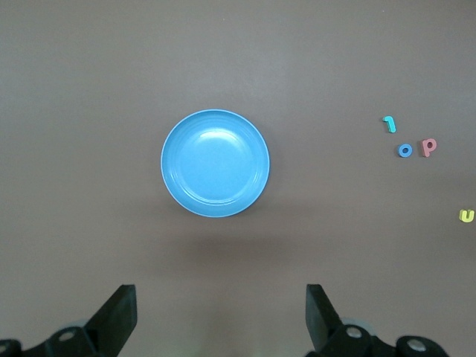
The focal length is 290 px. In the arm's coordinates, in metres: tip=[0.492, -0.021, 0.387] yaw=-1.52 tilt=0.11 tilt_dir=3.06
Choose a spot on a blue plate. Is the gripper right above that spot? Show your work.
Blue plate: pixel (216, 156)
Spot straight below the gripper: (237, 174)
Offset right in the picture ~ -0.039 m
Offset up in the picture ~ 0.035 m
Picture right, in the arm's axes = (cos(yaw), sin(yaw)) = (cos(-1.52), sin(-1.52)) = (0.051, -0.999)
Picture up, in the arm's axes = (-sin(yaw), cos(yaw)) = (0.999, 0.051)
Move = offset right * picture right + offset up * picture up = -0.039 * (0.051, -0.999) + 0.035 * (0.999, 0.051) = (0.033, 0.041) m
Target = tip + move = (0.492, -0.021) + (0.033, 0.041) = (0.525, 0.020) m
Length of the move = sqrt(0.033**2 + 0.041**2) = 0.053 m
Lined up (within 0.02 m)? 0.053 >= 0.02, so no
